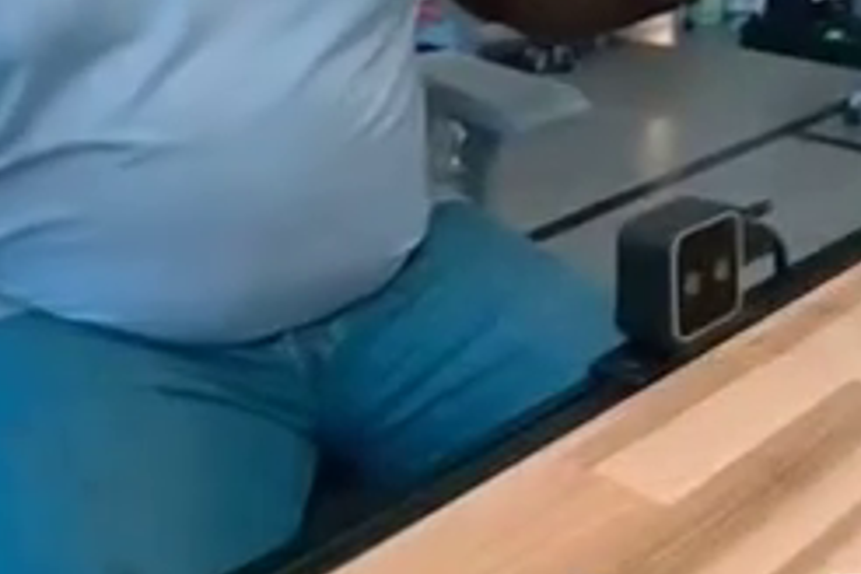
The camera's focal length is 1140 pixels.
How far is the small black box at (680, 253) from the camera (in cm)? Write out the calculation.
True size ≈ 5.8 cm
Opposite edges: (680, 197), (680, 351)
Size in the image = 351 - 197 = 154 px
Distance from the camera = focal length * true size / size in the image = 1140 * 5.8 / 154 = 42.9 cm
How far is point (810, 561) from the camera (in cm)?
33.7
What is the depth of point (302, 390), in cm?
86.6
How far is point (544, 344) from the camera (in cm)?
93.2
